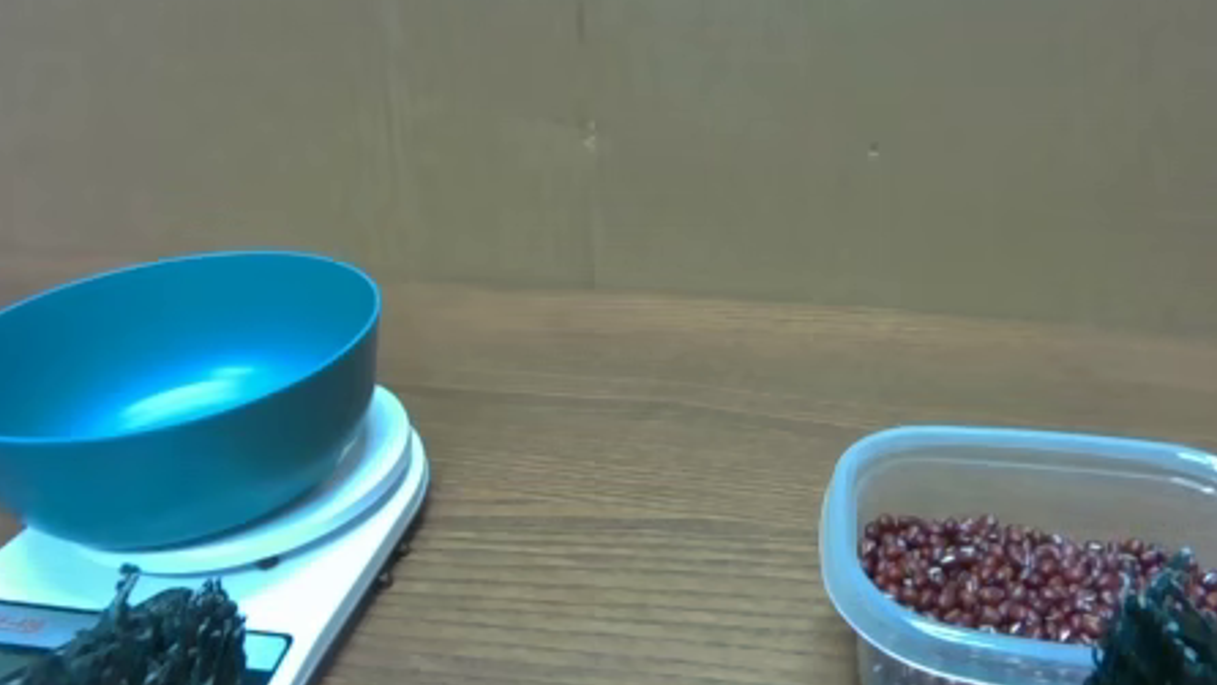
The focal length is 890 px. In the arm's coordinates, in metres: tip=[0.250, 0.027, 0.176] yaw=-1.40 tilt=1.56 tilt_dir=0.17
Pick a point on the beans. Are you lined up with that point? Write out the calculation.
Beans: pixel (1040, 574)
Going straight down, the gripper lands: below the picture
Error right in the picture ≈ 0.128 m
Error up in the picture ≈ 0.173 m
Picture right, in the arm's axes = (cos(yaw), sin(yaw)) = (cos(-1.40), sin(-1.40)) = (0.170, -0.985)
Picture up, in the arm's axes = (-sin(yaw), cos(yaw)) = (0.985, 0.170)
Move = error right * picture right + error up * picture up = 0.128 * (0.170, -0.985) + 0.173 * (0.985, 0.170) = (0.192, -0.097) m
Goal = tip + move = (0.250, 0.027) + (0.192, -0.097) = (0.442, -0.070) m
Distance to move = sqrt(0.192^2 + (-0.097)^2) = 0.215 m
Lined up (within 0.02 m)? 0.215 >= 0.02, so no
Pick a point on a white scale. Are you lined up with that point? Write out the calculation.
White scale: pixel (328, 541)
Going straight down, the gripper lands: below the picture
Error right in the picture ≈ -0.142 m
Error up in the picture ≈ 0.213 m
Picture right, in the arm's axes = (cos(yaw), sin(yaw)) = (cos(-1.40), sin(-1.40)) = (0.170, -0.985)
Picture up, in the arm's axes = (-sin(yaw), cos(yaw)) = (0.985, 0.170)
Move = error right * picture right + error up * picture up = -0.142 * (0.170, -0.985) + 0.213 * (0.985, 0.170) = (0.186, 0.176) m
Goal = tip + move = (0.250, 0.027) + (0.186, 0.176) = (0.436, 0.203) m
Distance to move = sqrt(0.186^2 + 0.176^2) = 0.256 m
Lined up (within 0.02 m)? 0.256 >= 0.02, so no
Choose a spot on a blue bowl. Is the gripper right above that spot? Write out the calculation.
Blue bowl: pixel (154, 383)
Going straight down, the gripper lands: below the picture
Error right in the picture ≈ -0.249 m
Error up in the picture ≈ 0.291 m
Picture right, in the arm's axes = (cos(yaw), sin(yaw)) = (cos(-1.40), sin(-1.40)) = (0.170, -0.985)
Picture up, in the arm's axes = (-sin(yaw), cos(yaw)) = (0.985, 0.170)
Move = error right * picture right + error up * picture up = -0.249 * (0.170, -0.985) + 0.291 * (0.985, 0.170) = (0.244, 0.295) m
Goal = tip + move = (0.250, 0.027) + (0.244, 0.295) = (0.494, 0.322) m
Distance to move = sqrt(0.244^2 + 0.295^2) = 0.383 m
Lined up (within 0.02 m)? 0.383 >= 0.02, so no
